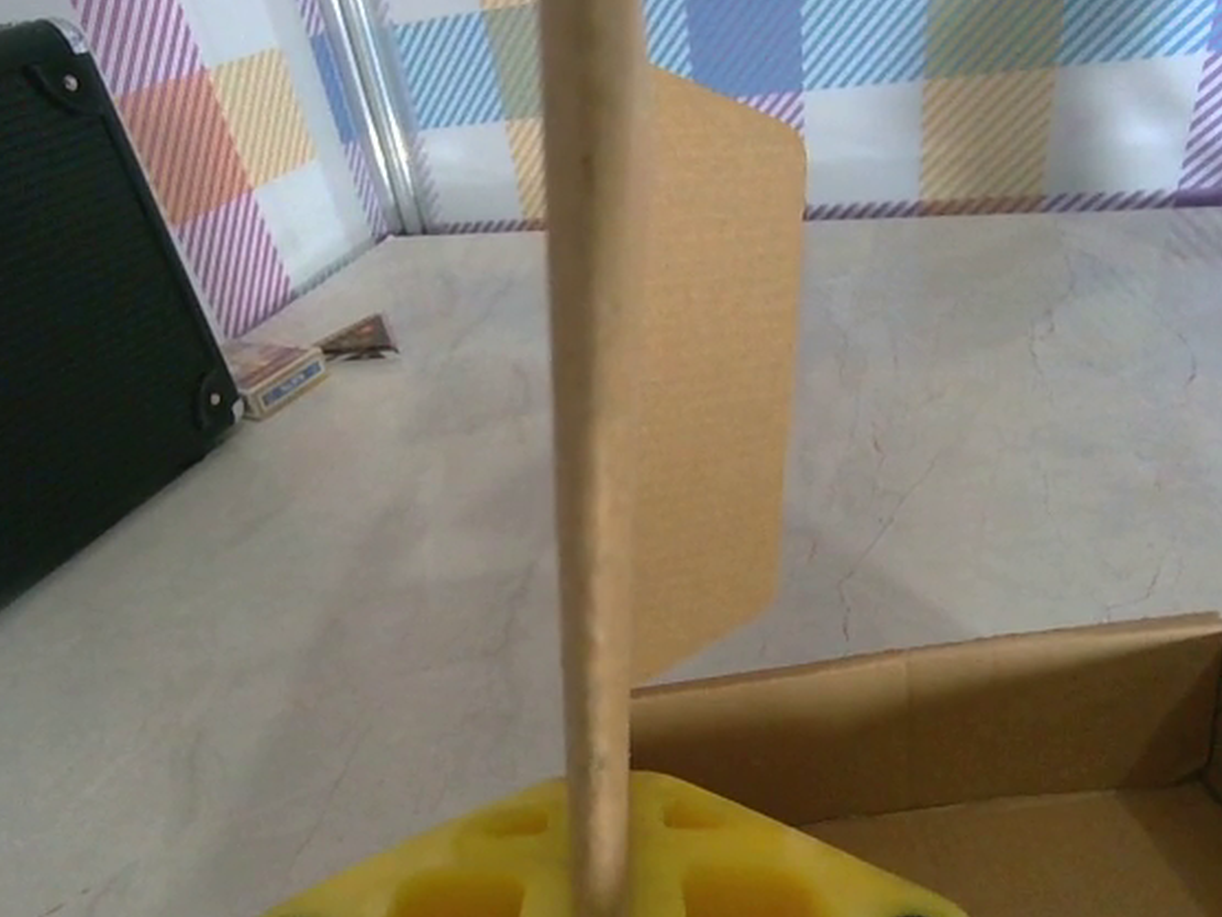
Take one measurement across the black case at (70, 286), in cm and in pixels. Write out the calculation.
True span ≈ 23.5 cm
Edge pixels: (70, 29), (70, 553)
Span in pixels = 553 - 29 = 524 px
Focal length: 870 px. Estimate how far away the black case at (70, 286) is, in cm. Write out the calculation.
Depth = focal length · true span / span in pixels = 870 · 23.5 / 524 = 39.0 cm
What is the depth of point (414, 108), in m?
0.79
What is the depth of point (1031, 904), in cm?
20.3
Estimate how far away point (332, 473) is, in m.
0.44
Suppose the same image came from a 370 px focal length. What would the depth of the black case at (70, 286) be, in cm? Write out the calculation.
Depth = focal length · true span / span in pixels = 370 · 23.5 / 524 = 16.6 cm
